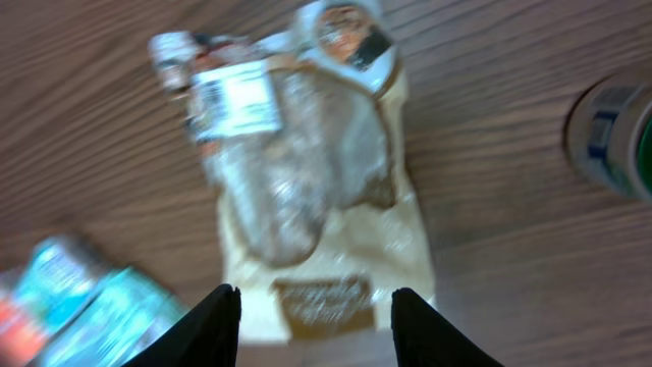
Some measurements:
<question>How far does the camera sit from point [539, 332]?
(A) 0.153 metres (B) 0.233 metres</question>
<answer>(B)</answer>
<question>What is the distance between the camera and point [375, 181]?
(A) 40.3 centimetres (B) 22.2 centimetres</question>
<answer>(B)</answer>
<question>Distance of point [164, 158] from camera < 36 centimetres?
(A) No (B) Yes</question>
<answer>(B)</answer>
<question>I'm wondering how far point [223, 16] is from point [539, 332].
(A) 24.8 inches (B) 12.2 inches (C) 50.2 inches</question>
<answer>(B)</answer>
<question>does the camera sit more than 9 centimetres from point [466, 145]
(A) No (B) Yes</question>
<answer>(B)</answer>
